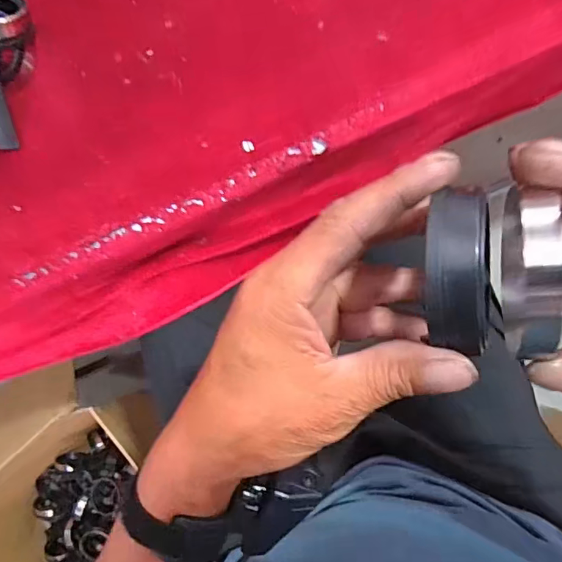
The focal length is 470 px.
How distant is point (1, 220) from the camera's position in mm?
417

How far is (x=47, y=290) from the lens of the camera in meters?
0.40

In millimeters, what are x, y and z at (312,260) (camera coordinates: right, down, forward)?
(12, -7, 185)

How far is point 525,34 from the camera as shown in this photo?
0.38 meters

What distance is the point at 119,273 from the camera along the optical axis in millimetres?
412

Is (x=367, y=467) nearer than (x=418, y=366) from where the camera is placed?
No

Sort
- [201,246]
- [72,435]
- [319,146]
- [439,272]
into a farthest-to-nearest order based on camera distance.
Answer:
1. [72,435]
2. [201,246]
3. [319,146]
4. [439,272]

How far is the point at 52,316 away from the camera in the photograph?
42.7cm

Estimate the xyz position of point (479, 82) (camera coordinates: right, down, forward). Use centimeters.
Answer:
(15.3, -15.2, 38.0)

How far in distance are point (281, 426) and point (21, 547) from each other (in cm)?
114.7

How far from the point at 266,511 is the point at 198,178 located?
26.1cm

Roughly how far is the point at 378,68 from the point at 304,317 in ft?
0.91

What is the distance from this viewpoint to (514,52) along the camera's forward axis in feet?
1.24

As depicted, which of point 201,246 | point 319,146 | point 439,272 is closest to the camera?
point 439,272

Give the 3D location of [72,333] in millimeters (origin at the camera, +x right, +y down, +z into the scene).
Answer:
(-207, 53, 454)

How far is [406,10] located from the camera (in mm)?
389

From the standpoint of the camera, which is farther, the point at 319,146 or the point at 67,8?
the point at 67,8

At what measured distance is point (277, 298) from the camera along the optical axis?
187 millimetres

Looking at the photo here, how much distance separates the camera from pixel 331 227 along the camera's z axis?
0.612 ft

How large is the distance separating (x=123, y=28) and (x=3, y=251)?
222 millimetres

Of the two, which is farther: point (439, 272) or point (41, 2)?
point (41, 2)

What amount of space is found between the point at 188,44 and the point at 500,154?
902 millimetres

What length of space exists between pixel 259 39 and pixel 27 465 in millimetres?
1015
